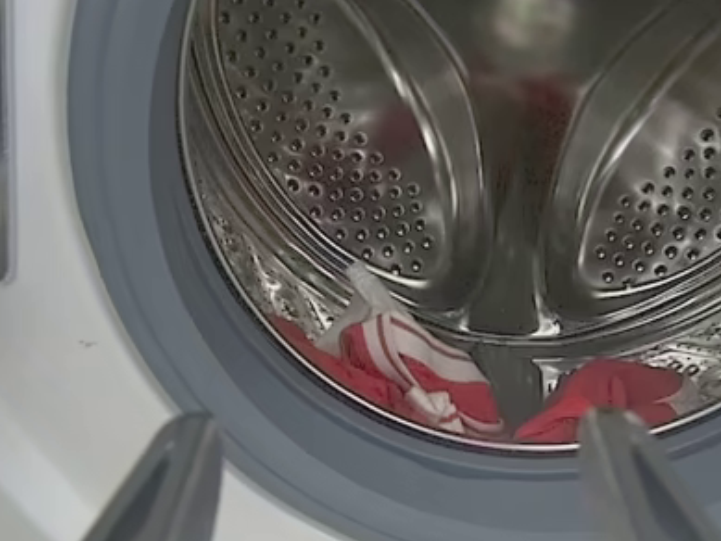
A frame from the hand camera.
1. Where along the depth axis is the spot at [50, 523], counting from the camera in cm? Roughly is fine.
Around 40 cm
2. How do the spot at [21, 76] and the spot at [542, 510] compare, which is closer to the camera?
The spot at [21, 76]
3. Need depth of the spot at [56, 338] from the camera. Answer in cm. Roughly is fine.
Around 38 cm
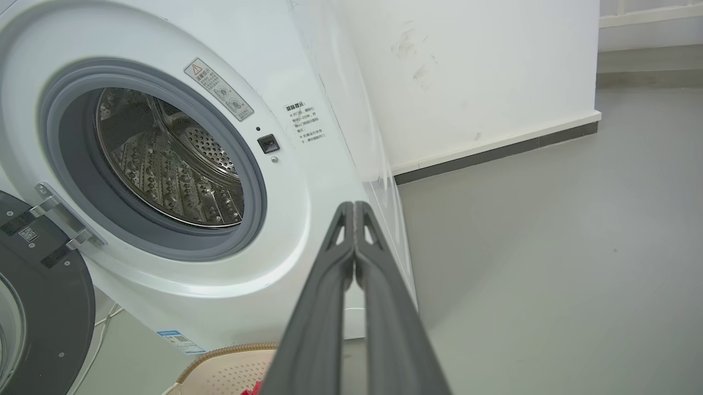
4. Where along the depth axis is the spot at [140, 352], counting from the camera in cm? Roughly is fine.
Around 81 cm
5. How do the spot at [185, 275] and the spot at [436, 280] compare, which is closer to the camera?
The spot at [185, 275]
6. Need depth of the spot at [293, 256] from the camera. Answer in cm. Roughly is fine.
Around 46 cm
